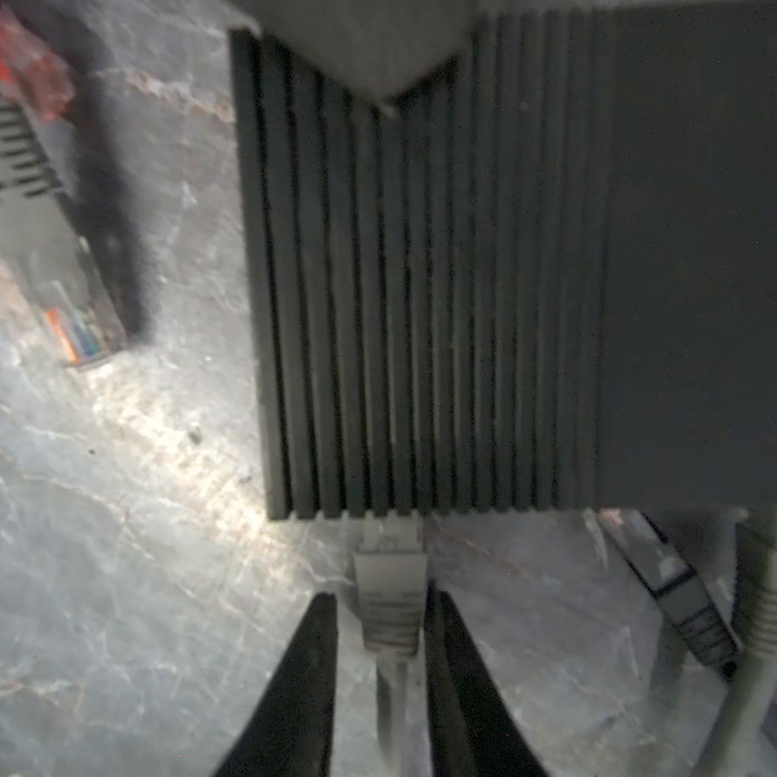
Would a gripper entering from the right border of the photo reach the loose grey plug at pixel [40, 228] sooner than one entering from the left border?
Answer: no
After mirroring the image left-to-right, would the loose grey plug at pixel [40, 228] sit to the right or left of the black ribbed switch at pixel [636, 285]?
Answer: right
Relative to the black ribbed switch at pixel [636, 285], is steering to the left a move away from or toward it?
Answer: away from
